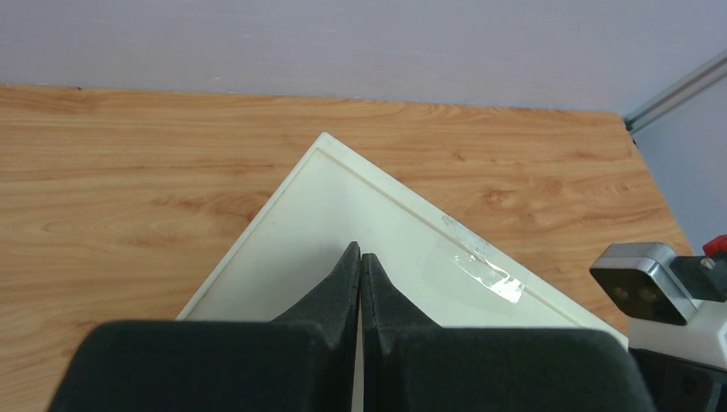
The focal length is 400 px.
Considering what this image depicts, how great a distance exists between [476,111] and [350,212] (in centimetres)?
47.3

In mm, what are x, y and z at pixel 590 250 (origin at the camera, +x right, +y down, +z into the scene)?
(317, 62, 544)

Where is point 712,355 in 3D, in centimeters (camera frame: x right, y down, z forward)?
(17.2, 7.4, 19.0)

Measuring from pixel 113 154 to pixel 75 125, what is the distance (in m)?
0.045

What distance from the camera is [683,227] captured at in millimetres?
705

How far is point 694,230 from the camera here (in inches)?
27.20

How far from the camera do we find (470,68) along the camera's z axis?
505 millimetres

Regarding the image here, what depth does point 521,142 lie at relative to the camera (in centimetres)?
58.8

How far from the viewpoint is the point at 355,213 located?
162 millimetres

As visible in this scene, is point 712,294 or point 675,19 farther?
point 675,19

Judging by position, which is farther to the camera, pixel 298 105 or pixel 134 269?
pixel 298 105

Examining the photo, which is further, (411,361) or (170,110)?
(170,110)

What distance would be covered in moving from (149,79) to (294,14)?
165mm

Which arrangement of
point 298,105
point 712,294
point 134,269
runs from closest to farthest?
1. point 712,294
2. point 134,269
3. point 298,105

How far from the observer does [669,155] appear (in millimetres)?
714

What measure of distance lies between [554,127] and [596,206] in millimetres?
142

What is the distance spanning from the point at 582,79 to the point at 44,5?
650 millimetres

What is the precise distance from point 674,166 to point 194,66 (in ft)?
2.642

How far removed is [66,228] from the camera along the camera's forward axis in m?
0.332

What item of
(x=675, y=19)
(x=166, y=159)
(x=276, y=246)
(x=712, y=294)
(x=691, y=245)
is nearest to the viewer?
(x=276, y=246)

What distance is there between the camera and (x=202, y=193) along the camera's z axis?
38.6cm

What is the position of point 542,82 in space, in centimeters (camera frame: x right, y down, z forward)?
(26.2, -18.0, 57.4)

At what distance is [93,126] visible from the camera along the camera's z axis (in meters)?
0.376
